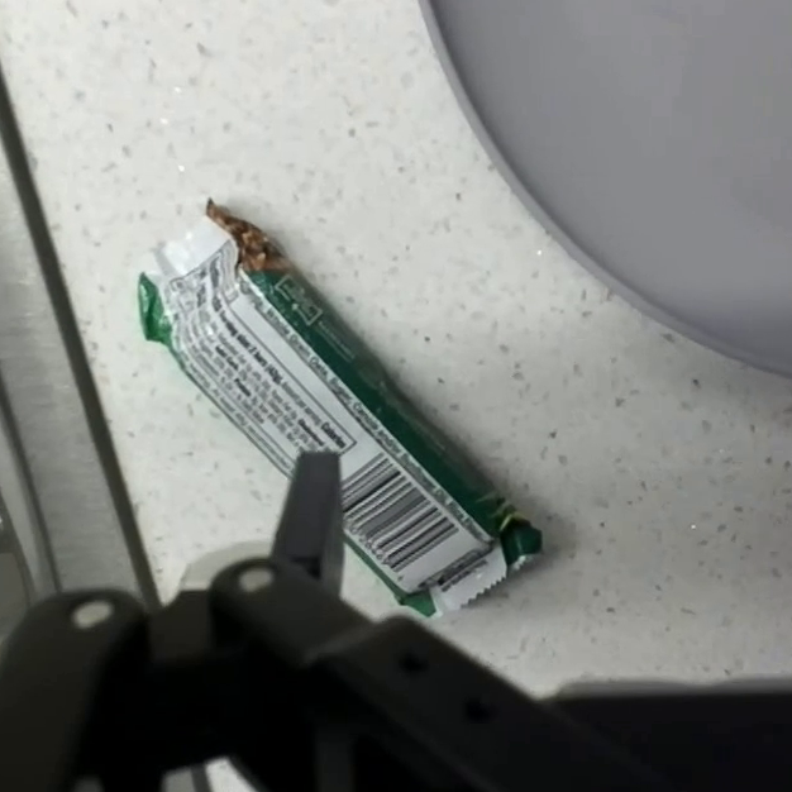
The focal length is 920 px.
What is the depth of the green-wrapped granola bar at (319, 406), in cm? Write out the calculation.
Real size ≈ 13.5 cm
Endpoints: (166, 244), (490, 586)
Apparent size = √((490 - 166)² + (586 - 244)²) = 471 px
Distance = focal length · real size / apparent size = 920 · 13.5 / 471 = 26.4 cm
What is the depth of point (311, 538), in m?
0.129
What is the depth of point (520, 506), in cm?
27.7
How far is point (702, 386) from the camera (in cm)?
25.4
